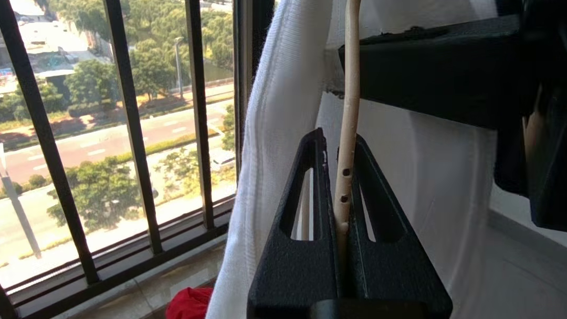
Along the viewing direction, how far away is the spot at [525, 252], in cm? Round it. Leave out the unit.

125

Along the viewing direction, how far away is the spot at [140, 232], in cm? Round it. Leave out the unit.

75

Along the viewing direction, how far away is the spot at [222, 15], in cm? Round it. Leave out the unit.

63

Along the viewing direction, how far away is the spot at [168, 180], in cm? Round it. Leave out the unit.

72

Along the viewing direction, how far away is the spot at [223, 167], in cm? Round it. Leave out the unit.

83

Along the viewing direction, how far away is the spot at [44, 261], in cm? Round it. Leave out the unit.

63

